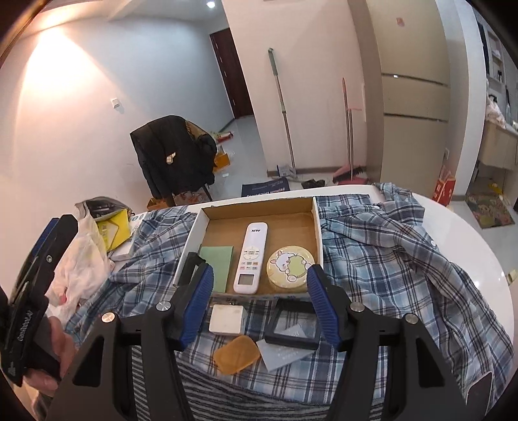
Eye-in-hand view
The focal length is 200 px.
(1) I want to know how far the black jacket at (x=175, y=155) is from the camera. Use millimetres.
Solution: 1366 millimetres
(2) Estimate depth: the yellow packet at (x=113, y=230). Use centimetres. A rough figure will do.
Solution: 49 centimetres
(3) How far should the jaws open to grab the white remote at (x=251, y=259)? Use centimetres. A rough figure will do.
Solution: 4 centimetres
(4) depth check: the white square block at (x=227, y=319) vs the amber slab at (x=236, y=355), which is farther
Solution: The white square block
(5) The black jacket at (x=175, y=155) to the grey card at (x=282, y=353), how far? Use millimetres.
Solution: 1473 millimetres
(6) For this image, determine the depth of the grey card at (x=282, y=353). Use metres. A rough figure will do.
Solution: 0.21 metres
